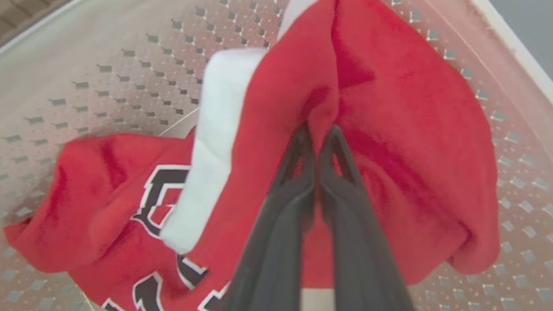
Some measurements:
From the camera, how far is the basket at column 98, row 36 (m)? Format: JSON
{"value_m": 0.144}

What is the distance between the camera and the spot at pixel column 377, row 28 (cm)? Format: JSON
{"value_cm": 14.1}

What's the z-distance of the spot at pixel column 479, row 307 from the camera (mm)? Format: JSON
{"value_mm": 182}

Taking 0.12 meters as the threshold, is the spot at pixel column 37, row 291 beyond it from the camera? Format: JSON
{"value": true}

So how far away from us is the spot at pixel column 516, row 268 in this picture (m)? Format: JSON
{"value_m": 0.174}

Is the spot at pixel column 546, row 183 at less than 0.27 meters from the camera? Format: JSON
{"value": true}

